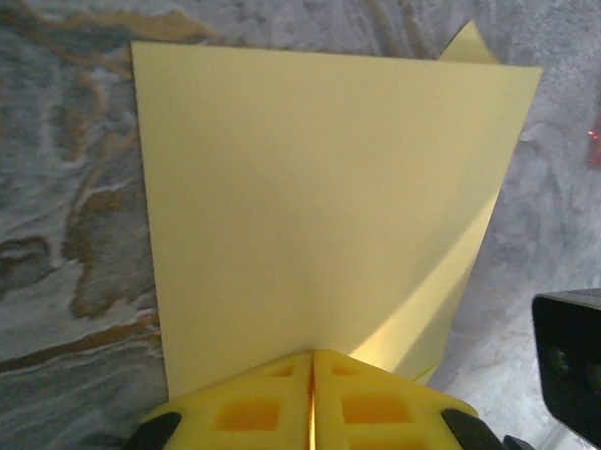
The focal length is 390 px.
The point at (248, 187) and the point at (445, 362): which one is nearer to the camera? point at (248, 187)
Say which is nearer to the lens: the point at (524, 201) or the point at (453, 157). point at (453, 157)
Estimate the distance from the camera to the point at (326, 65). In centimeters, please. 6.7
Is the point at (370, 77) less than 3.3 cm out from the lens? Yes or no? No.
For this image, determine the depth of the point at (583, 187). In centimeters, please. 19.7
